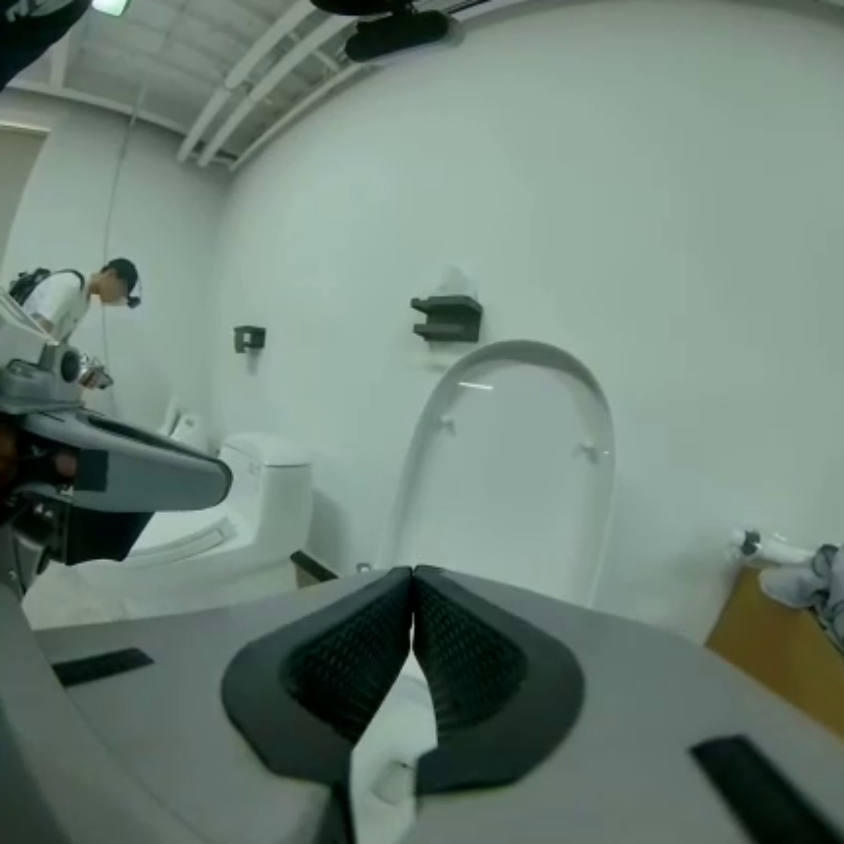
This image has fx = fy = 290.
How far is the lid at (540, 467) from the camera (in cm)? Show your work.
Actual size ≈ 36.1 cm
Edge pixels: (410, 442), (612, 482)
Size in pixels = √((612 - 410)² + (482 - 442)²) = 206 px
Distance from the camera = focal length × actual size / size in pixels = 290 × 36.1 / 206 = 50.8 cm
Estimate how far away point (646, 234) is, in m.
0.509
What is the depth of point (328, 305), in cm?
112.1
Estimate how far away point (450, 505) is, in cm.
55.0
